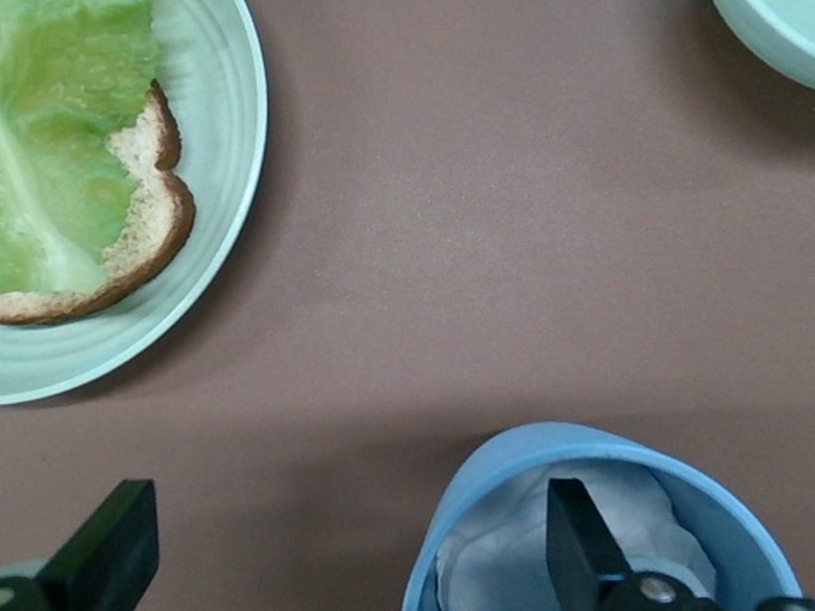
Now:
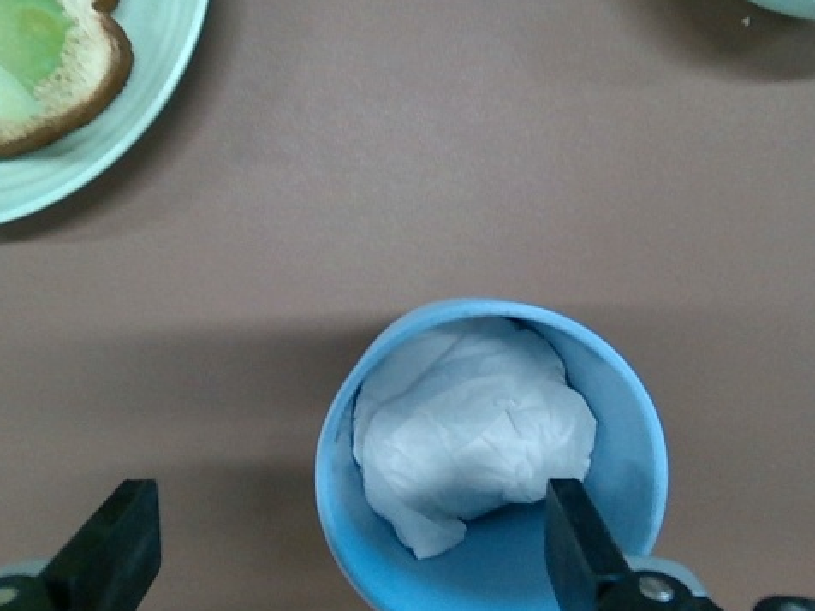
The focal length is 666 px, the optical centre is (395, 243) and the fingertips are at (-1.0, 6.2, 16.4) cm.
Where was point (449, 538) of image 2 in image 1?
out of view
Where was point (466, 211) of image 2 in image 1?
[541, 334]
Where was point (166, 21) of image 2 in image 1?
[226, 171]
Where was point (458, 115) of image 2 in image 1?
[522, 236]
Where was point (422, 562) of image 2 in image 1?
out of view
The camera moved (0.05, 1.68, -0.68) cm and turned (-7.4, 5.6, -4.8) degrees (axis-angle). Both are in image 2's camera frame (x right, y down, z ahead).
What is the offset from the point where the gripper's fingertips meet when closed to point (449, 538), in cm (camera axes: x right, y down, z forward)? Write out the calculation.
In image 1: out of view, so can't triangulate
Depth by eye ≈ 17.6 cm
Right of the camera = (x - centre x) · depth / focal length = (449 - 395) · 17.6 / 666 = 1.4 cm
Down from the camera = (y - centre y) · depth / focal length = (538 - 243) · 17.6 / 666 = 7.8 cm
From the fingertips = (right, down, depth) - fingertips = (1.4, 7.8, 17.6) - (-1.0, 6.2, 16.4) = (2.4, 1.6, 1.2) cm
Between the fingers? maybe
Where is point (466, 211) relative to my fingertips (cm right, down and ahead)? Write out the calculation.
In image 1: (541, 334)
Lens distortion: small
With the camera's turn undone = (541, 334) rotated by (7.4, -5.6, 4.8) degrees = (469, 256)
Shift in y = 256 - 211 = 45 px
Pixels from centre = 256 - 243 = 13 px
Depth = (focal length · move down - pixels from centre · move ahead) / shift = (666 · 1.68 - 13 · (-0.68)) / 45 = (1118.88 - (-8.84)) / 45 = 1127.72 / 45 = 25.1 cm
Right of the camera = (x - centre x) · depth / focal length = (466 - 395) · 25.1 / 666 = 2.7 cm
Down from the camera = (y - centre y) · depth / focal length = (211 - 243) · 25.1 / 666 = -1.2 cm
From the fingertips = (right, down, depth) - fingertips = (2.7, -1.2, 25.1) - (-1.0, 6.2, 16.4) = (3.7, -7.4, 8.7) cm
Between the fingers? no
